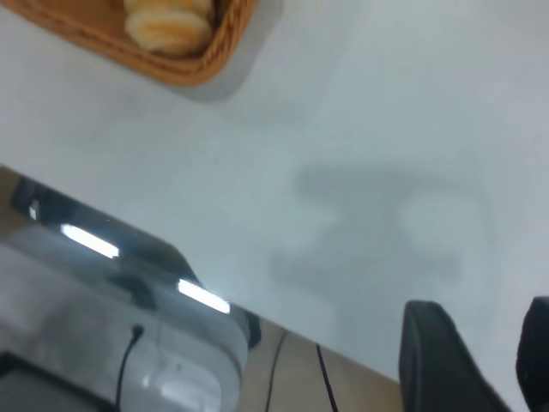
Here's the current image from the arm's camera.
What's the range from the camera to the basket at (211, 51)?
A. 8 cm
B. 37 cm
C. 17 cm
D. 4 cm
B. 37 cm
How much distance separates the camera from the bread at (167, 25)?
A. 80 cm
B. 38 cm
B. 38 cm
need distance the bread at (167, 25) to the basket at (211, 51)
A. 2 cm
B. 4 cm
B. 4 cm
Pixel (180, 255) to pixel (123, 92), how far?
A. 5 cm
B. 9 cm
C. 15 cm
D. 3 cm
C. 15 cm
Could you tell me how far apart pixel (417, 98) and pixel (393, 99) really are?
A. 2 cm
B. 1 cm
A. 2 cm
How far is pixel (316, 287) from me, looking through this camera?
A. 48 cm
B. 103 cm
A. 48 cm
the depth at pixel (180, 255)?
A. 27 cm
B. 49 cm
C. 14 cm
B. 49 cm
